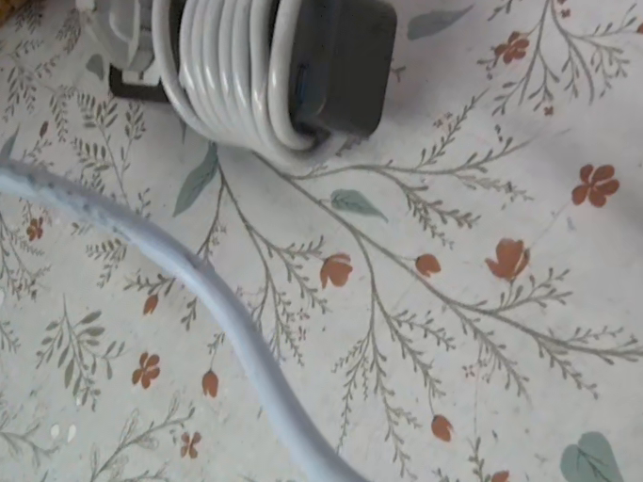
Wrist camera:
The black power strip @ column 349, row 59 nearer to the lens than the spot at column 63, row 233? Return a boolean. True
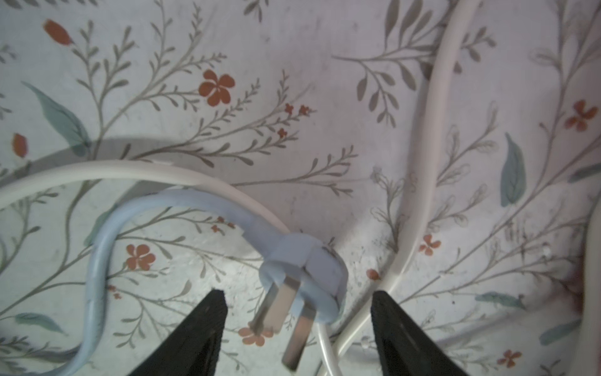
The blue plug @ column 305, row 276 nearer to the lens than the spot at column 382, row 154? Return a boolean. True
